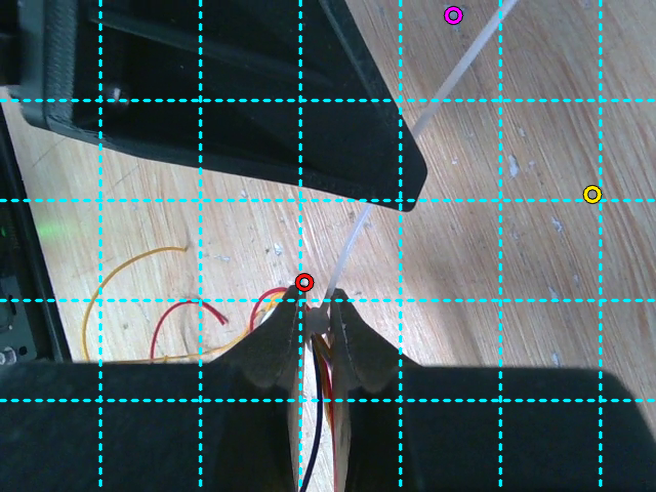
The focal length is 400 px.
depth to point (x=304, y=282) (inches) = 7.9
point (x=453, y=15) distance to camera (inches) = 6.4
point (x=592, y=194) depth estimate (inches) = 5.8
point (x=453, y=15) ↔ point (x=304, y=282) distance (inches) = 5.3
